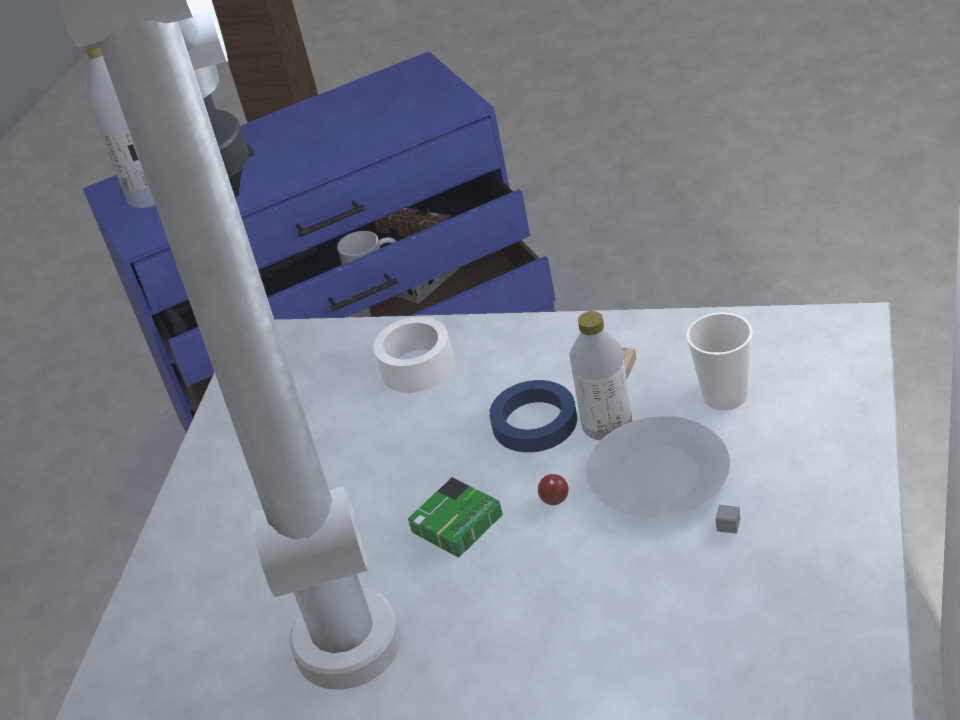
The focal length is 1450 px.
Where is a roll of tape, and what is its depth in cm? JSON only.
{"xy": [537, 435], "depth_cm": 180.5}
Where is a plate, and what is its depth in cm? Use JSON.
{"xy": [658, 466], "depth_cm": 175.5}
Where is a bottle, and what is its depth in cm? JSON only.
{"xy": [599, 378], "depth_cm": 174.5}
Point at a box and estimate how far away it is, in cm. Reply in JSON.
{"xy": [455, 517], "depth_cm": 171.9}
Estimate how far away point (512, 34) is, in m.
4.245
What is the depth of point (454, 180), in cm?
277.5
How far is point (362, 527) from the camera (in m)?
1.770
